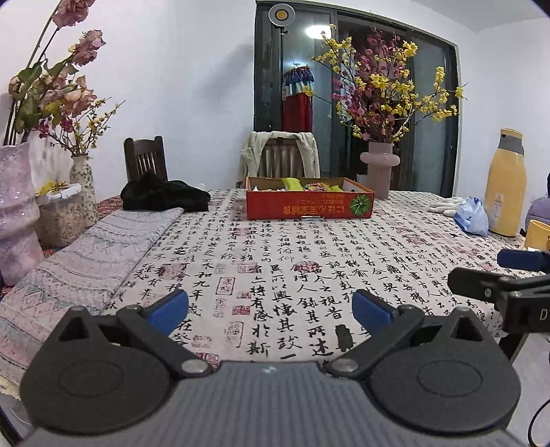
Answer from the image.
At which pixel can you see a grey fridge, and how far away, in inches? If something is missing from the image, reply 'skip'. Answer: skip
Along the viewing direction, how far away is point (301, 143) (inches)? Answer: 63.4 inches
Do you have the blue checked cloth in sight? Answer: no
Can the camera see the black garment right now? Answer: yes
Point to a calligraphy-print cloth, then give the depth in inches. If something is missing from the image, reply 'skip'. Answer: (292, 268), 15.6 inches
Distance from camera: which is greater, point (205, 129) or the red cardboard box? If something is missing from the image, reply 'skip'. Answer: point (205, 129)
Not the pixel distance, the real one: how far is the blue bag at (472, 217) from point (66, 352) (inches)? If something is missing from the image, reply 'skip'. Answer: 30.1 inches
